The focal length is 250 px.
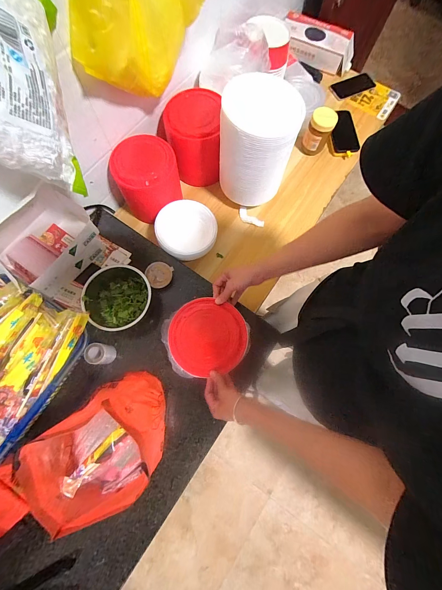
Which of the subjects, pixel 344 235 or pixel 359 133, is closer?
pixel 344 235

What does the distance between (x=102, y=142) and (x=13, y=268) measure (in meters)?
0.34

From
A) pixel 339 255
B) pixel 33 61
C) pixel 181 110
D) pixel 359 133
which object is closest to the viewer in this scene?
pixel 33 61

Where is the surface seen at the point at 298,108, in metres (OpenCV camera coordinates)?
(0.158, -0.378, 0.512)

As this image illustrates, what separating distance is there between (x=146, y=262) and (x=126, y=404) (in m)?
0.34

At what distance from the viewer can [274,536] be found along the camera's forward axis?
3.733ft

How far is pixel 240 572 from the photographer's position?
1102 millimetres

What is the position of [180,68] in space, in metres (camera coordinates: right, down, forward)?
(-0.115, -0.639, 0.711)

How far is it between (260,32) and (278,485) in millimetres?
1686

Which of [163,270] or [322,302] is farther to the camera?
[163,270]

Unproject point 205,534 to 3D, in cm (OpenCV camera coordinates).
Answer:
(-7.2, 109.2, 115.2)

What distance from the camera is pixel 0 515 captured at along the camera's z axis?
47.0cm

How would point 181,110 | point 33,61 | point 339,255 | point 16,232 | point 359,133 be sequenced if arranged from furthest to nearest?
point 359,133, point 181,110, point 16,232, point 339,255, point 33,61

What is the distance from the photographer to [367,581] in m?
1.10

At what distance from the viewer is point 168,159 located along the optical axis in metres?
0.59

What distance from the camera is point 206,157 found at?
666 mm

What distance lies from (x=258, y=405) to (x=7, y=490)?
1.682 ft

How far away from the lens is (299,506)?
1170mm

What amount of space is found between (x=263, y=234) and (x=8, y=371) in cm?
66.5

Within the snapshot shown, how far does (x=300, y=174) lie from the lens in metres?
0.79

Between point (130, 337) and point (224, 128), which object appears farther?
point (130, 337)

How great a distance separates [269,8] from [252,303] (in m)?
1.25

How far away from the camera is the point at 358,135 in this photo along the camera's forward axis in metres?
0.88
